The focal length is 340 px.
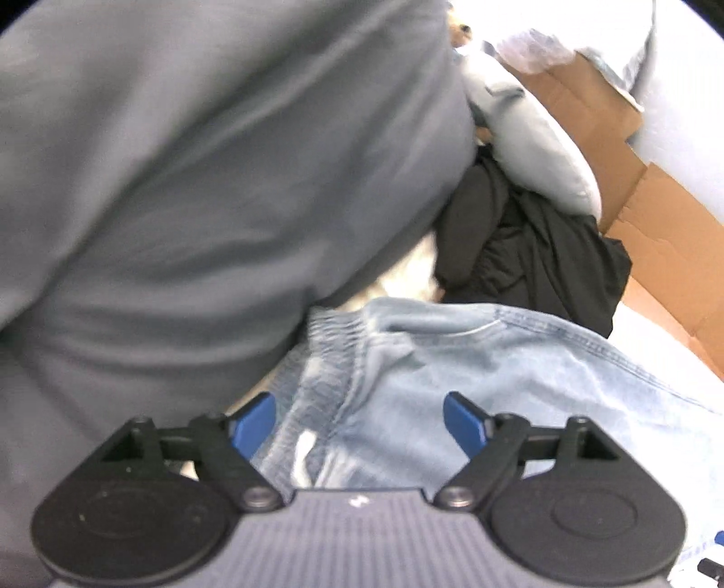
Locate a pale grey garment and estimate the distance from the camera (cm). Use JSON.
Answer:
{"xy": [534, 145], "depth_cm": 26.8}

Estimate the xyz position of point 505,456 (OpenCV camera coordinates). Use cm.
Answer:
(4.0, 3.3, 7.7)

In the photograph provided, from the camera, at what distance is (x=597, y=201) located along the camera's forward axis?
291mm

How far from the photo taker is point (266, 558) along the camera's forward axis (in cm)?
4.7

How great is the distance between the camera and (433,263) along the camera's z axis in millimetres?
332

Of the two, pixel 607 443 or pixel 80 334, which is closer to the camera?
pixel 607 443

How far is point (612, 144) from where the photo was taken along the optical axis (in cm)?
38.3

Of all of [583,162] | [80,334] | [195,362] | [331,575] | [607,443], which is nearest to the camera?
[331,575]

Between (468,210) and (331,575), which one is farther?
(468,210)

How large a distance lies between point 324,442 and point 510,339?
201mm

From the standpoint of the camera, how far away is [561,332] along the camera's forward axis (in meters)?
0.312

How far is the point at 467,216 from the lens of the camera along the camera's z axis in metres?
0.336

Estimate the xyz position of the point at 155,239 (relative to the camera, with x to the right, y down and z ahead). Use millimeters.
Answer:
(-108, -48, 163)

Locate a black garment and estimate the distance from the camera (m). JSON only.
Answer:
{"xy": [534, 253], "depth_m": 0.318}

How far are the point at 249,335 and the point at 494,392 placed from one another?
218mm

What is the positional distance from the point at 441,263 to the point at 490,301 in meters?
0.062

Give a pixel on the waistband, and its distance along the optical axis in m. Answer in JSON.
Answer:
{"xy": [335, 335], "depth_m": 0.273}

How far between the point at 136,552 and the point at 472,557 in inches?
2.28

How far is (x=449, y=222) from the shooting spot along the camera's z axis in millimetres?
336

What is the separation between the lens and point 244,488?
66 mm

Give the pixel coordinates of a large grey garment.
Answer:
(203,181)
